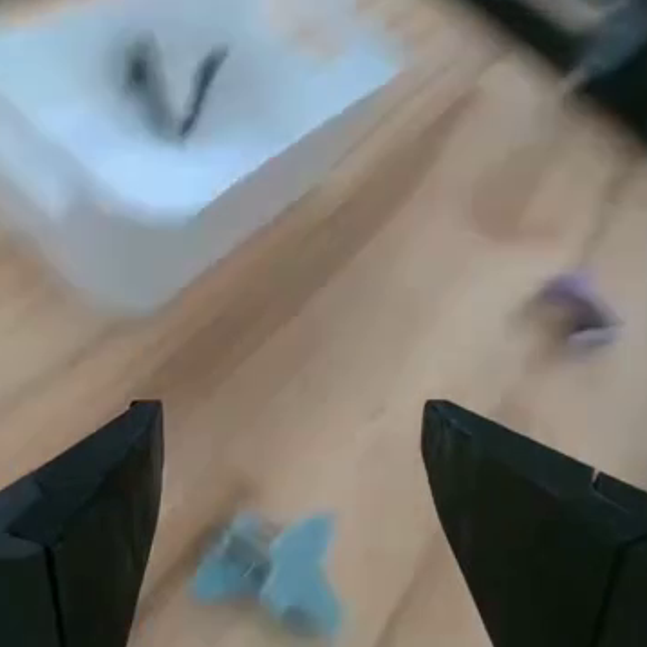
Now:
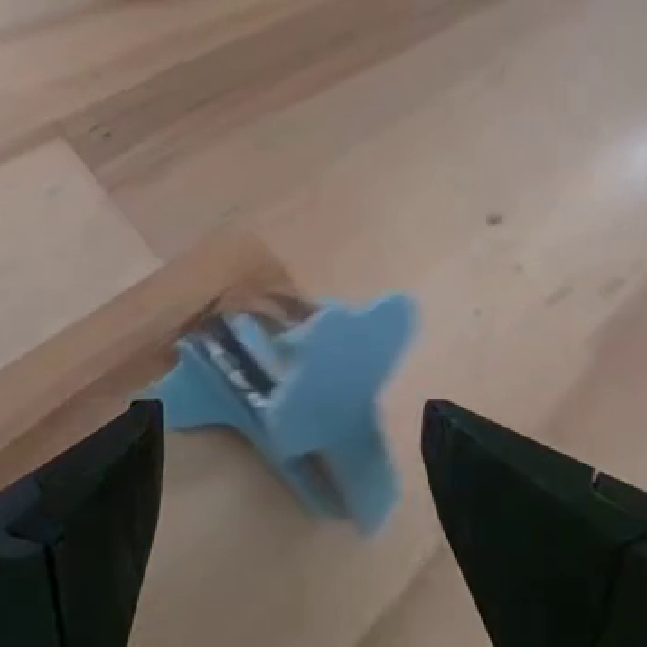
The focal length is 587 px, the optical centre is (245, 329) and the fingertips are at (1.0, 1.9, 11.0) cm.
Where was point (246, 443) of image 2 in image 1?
[251, 604]
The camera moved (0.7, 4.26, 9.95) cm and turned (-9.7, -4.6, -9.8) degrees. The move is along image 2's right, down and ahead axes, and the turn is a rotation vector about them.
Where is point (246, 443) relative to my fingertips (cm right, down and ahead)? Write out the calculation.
Same point in image 1: (251, 604)
Lens distortion: too large to triangulate
Depth ≈ 13.4 cm
Right of the camera = (x - centre x) * depth / focal length = (246 - 245) * 13.4 / 587 = 0.0 cm
Down from the camera = (y - centre y) * depth / focal length = (443 - 329) * 13.4 / 587 = 2.6 cm
From the fingertips = (right, down, depth) - fingertips = (0.0, 2.6, 13.4) - (1.0, 1.9, 11.0) = (-1.0, 0.7, 2.4) cm
Would the fingertips close on that exact spot? no
